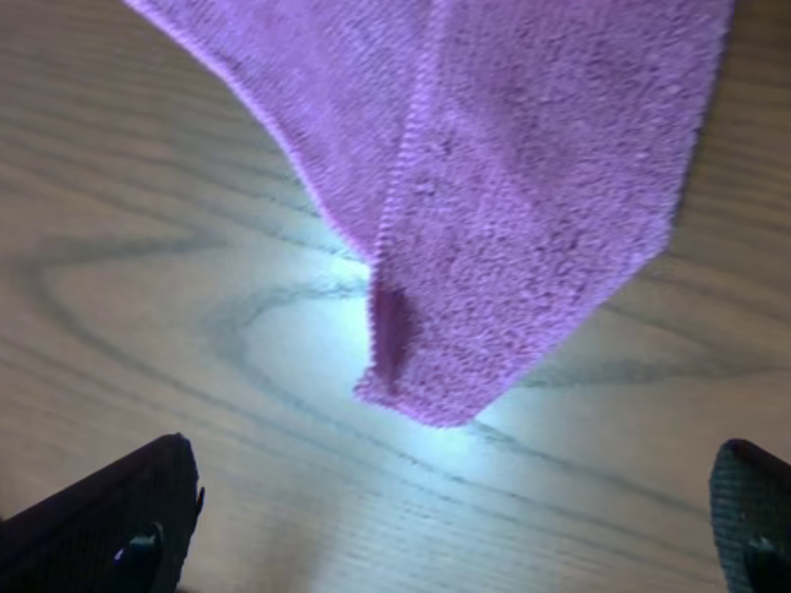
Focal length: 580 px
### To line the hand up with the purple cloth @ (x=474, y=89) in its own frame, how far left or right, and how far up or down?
Shift 0.7 centimeters right and 5.2 centimeters up.

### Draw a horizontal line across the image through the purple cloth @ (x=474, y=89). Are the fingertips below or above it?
In the image, the fingertips are below the purple cloth @ (x=474, y=89).

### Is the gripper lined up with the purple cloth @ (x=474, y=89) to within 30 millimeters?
Nope.

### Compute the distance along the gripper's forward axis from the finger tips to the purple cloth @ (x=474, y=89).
It's 9.0 centimeters.

